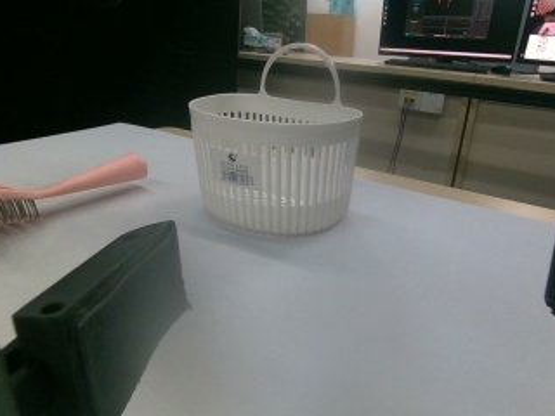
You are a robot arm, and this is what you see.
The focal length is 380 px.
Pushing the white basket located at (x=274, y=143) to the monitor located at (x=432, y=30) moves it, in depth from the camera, farther
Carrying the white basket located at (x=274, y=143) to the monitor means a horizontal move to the right in the frame.
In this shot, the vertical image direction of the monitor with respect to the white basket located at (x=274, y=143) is up.
